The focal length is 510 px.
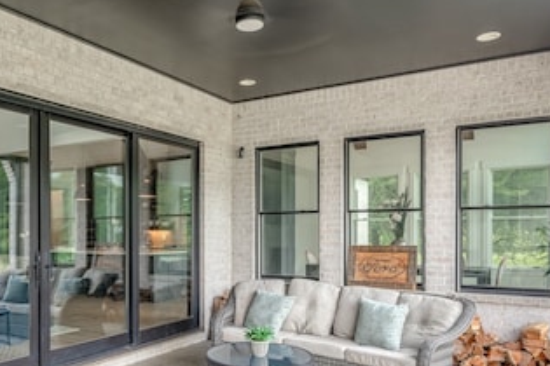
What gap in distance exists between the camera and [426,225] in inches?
251

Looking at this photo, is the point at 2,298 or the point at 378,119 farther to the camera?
the point at 378,119

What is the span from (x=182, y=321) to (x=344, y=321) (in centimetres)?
247

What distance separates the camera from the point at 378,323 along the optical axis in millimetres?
4618

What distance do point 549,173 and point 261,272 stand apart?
371cm

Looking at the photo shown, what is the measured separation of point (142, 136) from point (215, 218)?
1714 mm

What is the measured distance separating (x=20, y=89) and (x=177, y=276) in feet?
10.4

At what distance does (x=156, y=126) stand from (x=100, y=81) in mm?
995

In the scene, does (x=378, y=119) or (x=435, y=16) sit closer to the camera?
(x=435, y=16)

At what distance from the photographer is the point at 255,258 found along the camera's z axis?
7.38 m

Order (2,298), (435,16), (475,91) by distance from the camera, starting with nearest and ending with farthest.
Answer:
(2,298) → (435,16) → (475,91)

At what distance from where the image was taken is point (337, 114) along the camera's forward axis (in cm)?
708

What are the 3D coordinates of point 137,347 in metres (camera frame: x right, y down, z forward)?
(-1.61, 1.93, 5.61)

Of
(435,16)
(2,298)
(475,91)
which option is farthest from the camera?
(475,91)

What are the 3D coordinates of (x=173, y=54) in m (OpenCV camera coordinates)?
(-1.15, -1.40, 5.73)

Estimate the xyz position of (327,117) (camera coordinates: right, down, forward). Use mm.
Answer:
(662, -846, 7131)

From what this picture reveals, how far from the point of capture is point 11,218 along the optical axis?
4.44m

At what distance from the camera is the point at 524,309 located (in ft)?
19.2

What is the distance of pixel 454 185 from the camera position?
20.8 feet

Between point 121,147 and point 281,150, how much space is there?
252cm

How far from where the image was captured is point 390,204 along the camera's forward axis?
22.1ft

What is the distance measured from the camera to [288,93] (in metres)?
7.36

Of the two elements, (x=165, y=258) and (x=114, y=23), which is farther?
(x=165, y=258)
